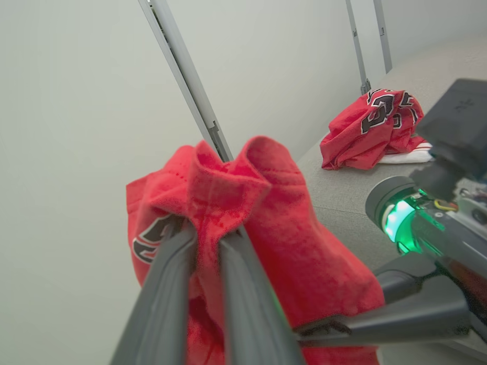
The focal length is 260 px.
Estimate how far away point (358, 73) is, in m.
1.426
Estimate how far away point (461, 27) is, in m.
1.045
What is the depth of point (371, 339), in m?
0.108
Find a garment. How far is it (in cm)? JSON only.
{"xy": [371, 130], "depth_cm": 45.3}
